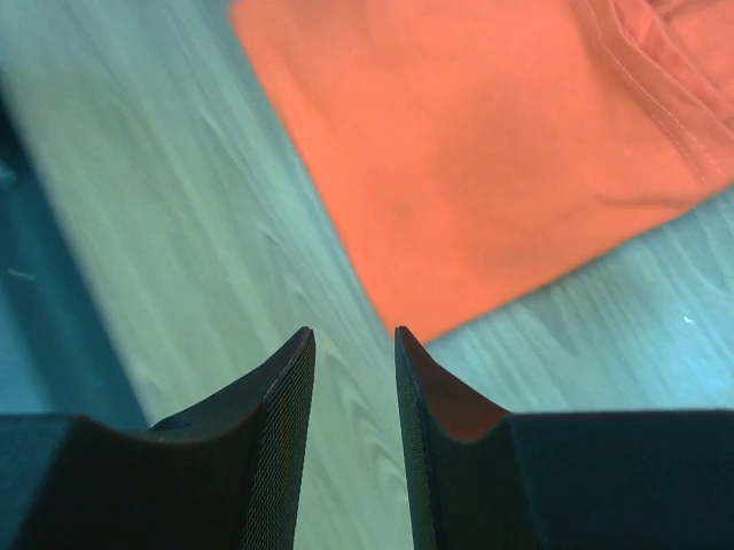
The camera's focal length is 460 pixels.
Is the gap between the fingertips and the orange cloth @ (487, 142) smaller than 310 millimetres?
yes
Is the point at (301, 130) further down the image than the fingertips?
no
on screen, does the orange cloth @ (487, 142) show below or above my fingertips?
above
